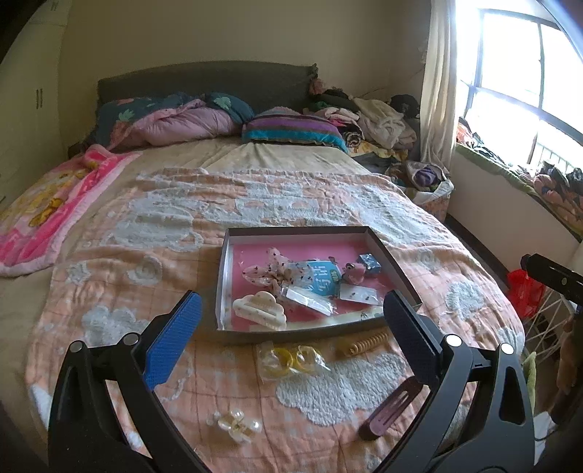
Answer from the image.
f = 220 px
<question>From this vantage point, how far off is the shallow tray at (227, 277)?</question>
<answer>The shallow tray at (227, 277) sits about 36.1cm away.</answer>
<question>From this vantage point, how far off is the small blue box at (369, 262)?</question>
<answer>The small blue box at (369, 262) sits about 39.0cm away.</answer>
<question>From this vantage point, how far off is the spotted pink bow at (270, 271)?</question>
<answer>The spotted pink bow at (270, 271) sits about 34.4cm away.</answer>
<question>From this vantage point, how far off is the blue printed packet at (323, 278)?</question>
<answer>The blue printed packet at (323, 278) sits about 37.9cm away.</answer>
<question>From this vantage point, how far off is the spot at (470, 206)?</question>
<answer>The spot at (470, 206) sits about 137.7cm away.</answer>
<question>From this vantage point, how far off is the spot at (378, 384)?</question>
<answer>The spot at (378, 384) sits about 23.3cm away.</answer>
